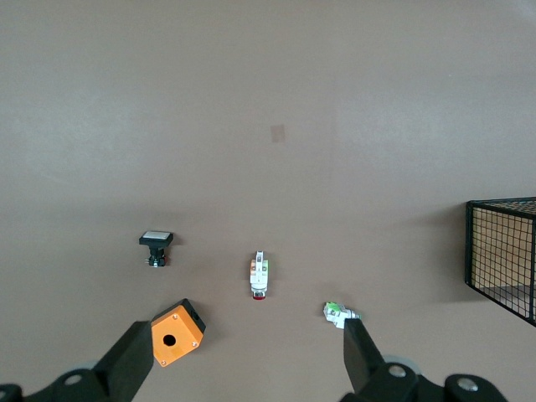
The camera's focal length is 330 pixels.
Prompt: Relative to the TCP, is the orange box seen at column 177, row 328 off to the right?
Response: no

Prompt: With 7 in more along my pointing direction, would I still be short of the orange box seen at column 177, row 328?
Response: yes

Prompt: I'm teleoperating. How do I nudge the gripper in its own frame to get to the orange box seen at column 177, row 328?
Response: 5.7 in left, 6.9 in down, 14.0 in forward

